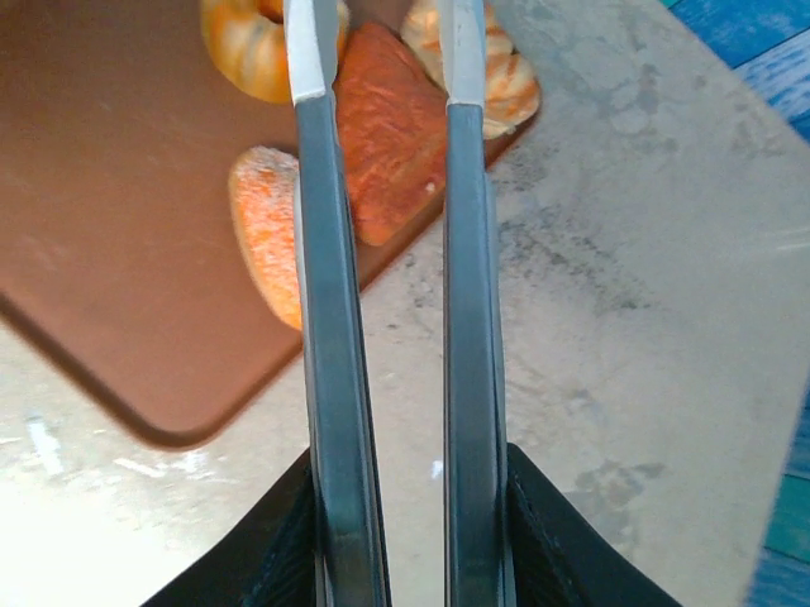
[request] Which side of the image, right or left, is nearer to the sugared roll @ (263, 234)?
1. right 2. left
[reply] 2
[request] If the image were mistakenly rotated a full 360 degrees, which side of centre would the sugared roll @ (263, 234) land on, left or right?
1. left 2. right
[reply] 1
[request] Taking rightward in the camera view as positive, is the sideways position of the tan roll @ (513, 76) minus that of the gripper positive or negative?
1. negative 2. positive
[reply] 2
